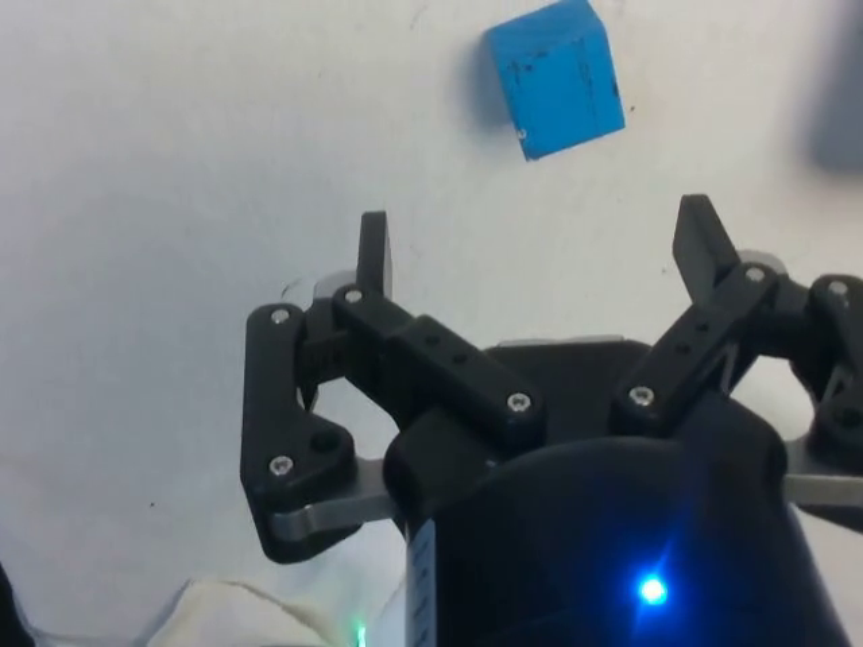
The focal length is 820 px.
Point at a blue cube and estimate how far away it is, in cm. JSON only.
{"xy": [556, 76], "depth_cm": 36.8}
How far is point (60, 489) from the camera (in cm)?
57.9
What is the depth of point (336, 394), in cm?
54.1
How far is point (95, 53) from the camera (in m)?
0.401
